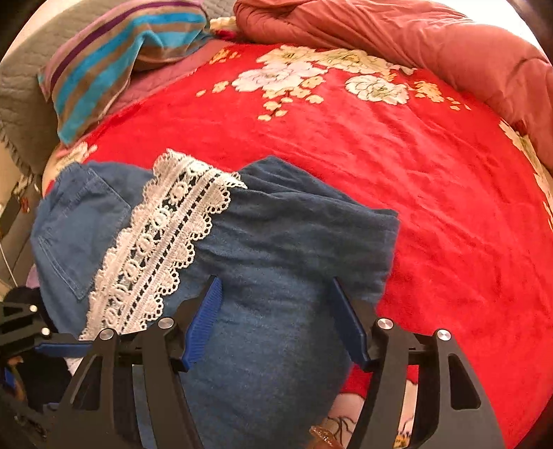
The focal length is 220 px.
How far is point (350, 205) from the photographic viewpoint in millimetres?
125

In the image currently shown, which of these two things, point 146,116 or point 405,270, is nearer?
point 405,270

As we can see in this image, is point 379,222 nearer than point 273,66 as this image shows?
Yes

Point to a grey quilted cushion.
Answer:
(17, 94)

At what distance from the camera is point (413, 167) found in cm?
17.2

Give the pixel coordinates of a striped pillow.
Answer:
[115,53]

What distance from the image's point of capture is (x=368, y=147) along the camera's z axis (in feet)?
0.619

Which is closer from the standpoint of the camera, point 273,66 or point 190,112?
point 190,112

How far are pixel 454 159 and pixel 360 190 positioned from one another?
0.476 feet

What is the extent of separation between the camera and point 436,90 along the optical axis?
26.1 centimetres

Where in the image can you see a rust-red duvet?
(399, 34)

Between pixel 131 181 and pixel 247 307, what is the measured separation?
16.4 centimetres

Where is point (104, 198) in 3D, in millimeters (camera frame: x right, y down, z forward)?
(-176, -27, 168)

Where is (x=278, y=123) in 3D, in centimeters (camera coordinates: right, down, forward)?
(0.2, -11.3, 22.1)

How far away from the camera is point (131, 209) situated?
15.5 cm

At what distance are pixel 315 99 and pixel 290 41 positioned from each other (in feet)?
1.461

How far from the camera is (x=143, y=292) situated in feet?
0.353

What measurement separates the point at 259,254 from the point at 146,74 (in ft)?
2.175

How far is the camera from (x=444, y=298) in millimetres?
102

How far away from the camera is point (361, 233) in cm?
11.7
